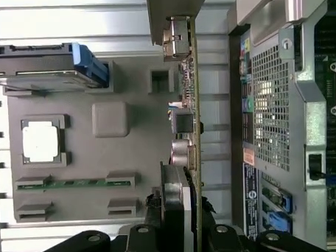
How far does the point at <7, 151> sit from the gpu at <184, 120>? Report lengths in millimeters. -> 326 mm
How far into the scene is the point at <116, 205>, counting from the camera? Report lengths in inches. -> 14.2 in
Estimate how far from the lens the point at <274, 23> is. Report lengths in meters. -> 0.260 m
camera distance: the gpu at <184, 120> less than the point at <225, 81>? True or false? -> True
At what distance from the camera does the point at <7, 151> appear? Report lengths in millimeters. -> 375 mm
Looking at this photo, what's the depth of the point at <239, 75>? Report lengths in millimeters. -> 363 mm
